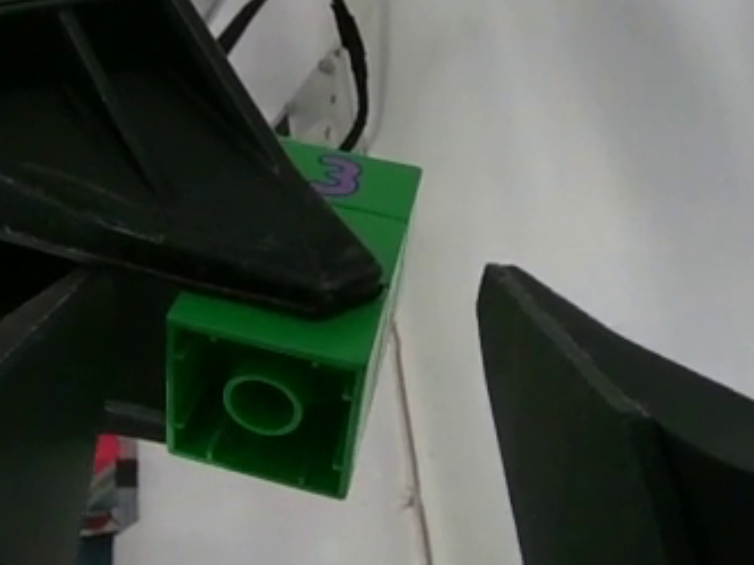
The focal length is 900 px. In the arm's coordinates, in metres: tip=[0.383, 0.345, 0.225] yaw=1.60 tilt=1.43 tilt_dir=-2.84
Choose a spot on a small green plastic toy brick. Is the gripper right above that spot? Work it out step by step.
Small green plastic toy brick: pixel (267, 392)
Spot straight below the gripper: (295, 284)
Gap right in the picture ≈ -0.007 m
Gap up in the picture ≈ -0.017 m
Picture right, in the arm's axes = (cos(yaw), sin(yaw)) = (cos(1.60), sin(1.60)) = (-0.029, 1.000)
Picture up, in the arm's axes = (-sin(yaw), cos(yaw)) = (-1.000, -0.029)
Move = gap right × picture right + gap up × picture up = -0.007 × (-0.029, 1.000) + (-0.017) × (-1.000, -0.029) = (0.017, -0.007) m
Goal = tip + move = (0.383, 0.345) + (0.017, -0.007) = (0.400, 0.338) m
Distance to move = √(0.017² + (-0.007)²) = 0.018 m
Lined up (within 0.02 m)? 0.018 < 0.02, so yes
